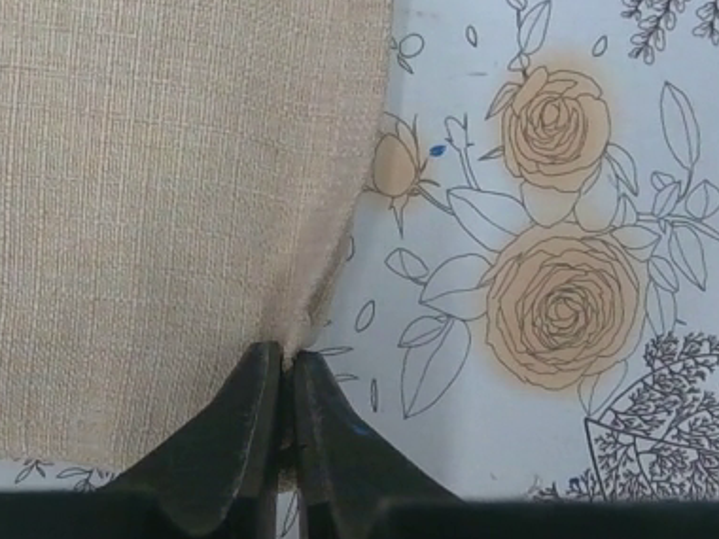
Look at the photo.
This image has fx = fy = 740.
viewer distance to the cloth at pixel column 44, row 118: 13.8cm
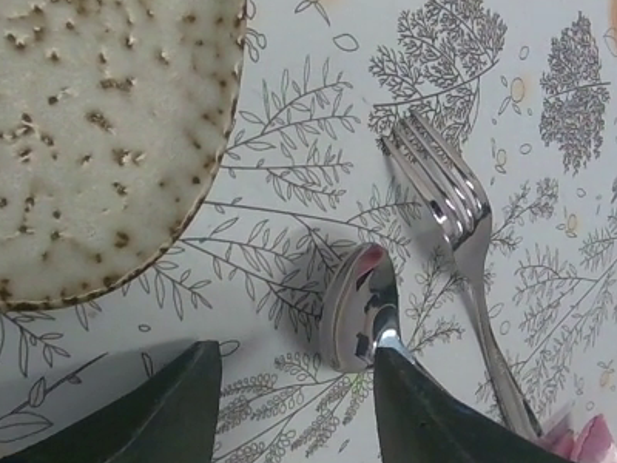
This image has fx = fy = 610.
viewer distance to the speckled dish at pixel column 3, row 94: 11.0cm
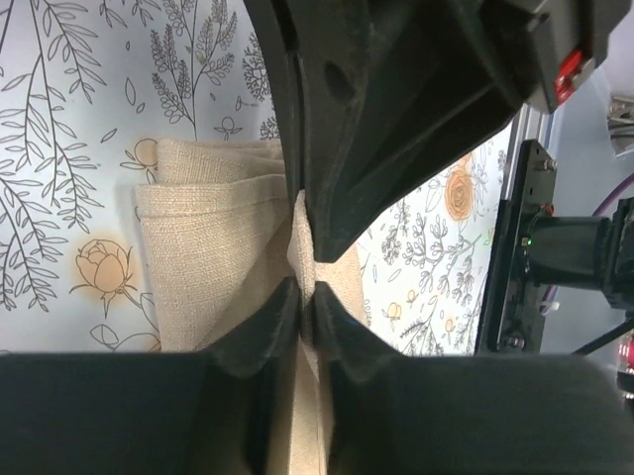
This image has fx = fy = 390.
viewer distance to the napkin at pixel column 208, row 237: 14.3cm
